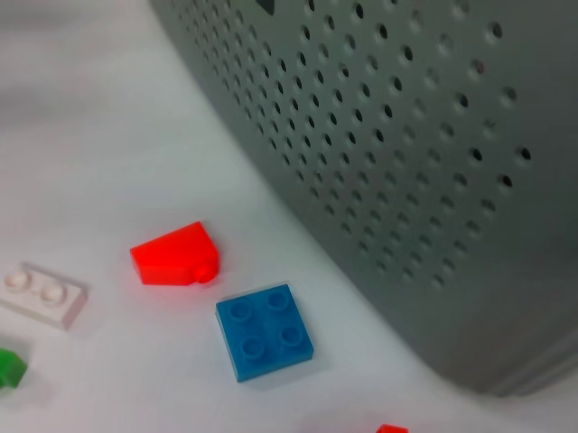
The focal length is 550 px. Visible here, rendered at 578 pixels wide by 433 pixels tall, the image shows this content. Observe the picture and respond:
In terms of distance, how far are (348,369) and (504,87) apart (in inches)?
5.25

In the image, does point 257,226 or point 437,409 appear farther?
point 257,226

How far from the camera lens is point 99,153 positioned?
26.5 centimetres

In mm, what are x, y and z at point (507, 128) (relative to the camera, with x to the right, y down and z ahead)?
(48, -21, 125)

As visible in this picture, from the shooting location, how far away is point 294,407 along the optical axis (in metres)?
0.21

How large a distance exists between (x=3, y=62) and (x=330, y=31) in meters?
0.21

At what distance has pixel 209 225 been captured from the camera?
0.25 meters

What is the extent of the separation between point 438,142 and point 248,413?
122 millimetres

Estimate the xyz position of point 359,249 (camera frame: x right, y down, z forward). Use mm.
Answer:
(25, 11, 207)

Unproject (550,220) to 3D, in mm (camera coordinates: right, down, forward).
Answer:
(60, 0, 129)

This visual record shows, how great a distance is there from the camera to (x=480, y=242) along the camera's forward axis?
15.1cm

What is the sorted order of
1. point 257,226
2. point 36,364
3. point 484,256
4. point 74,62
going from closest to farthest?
1. point 484,256
2. point 36,364
3. point 257,226
4. point 74,62

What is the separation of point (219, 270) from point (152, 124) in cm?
9.2

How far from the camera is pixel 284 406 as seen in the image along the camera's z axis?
8.13 inches

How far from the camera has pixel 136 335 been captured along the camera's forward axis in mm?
216

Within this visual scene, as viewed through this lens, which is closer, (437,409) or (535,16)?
(535,16)

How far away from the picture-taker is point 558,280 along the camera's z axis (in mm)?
139

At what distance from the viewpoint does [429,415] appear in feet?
0.69

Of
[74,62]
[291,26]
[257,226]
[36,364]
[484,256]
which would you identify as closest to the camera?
[484,256]

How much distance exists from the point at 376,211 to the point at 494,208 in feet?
0.16

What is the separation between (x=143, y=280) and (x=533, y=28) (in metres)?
0.17

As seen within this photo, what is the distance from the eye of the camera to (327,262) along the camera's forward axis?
0.798 feet

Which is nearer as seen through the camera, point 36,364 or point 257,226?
point 36,364
